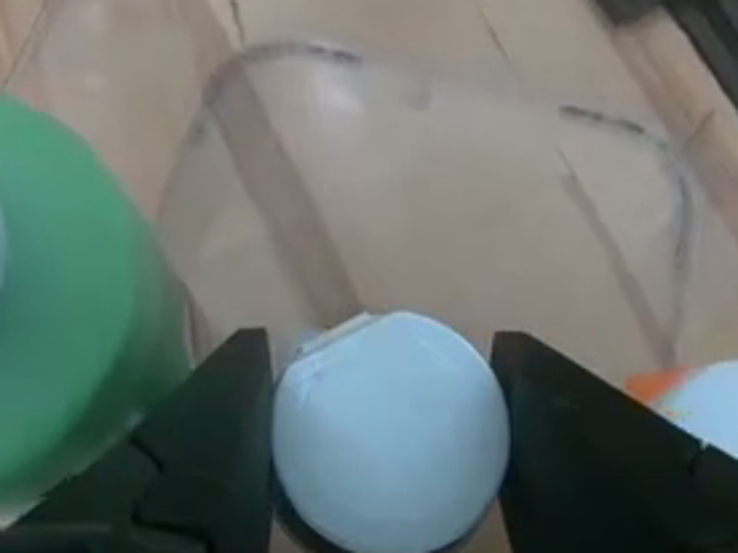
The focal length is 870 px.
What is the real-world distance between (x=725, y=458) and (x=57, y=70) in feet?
0.71

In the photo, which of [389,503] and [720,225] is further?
[720,225]

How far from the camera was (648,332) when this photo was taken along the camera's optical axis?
22.7 cm

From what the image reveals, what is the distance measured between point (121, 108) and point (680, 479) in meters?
0.20

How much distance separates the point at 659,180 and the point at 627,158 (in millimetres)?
10

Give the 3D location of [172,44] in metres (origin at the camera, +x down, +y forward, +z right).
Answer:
(-0.067, 0.243, -0.057)

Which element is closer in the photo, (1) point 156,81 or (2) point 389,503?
(2) point 389,503

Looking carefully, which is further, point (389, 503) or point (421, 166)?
point (421, 166)

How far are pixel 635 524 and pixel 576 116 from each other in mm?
182

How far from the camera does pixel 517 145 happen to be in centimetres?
23.8

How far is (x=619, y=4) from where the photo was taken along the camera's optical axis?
0.817 ft

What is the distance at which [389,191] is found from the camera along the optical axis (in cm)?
23.4

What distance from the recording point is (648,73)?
9.62 inches

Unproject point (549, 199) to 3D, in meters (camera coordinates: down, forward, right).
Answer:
(-0.021, 0.235, 0.048)

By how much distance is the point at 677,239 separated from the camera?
0.764 feet

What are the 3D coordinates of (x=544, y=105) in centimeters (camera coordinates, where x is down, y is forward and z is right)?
(-4.8, 24.1, 4.8)

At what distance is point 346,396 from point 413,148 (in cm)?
15.4

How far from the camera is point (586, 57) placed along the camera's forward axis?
0.804 ft

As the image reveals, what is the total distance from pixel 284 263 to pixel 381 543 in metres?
0.15

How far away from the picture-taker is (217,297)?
0.742ft

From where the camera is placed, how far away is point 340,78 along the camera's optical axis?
0.24 m
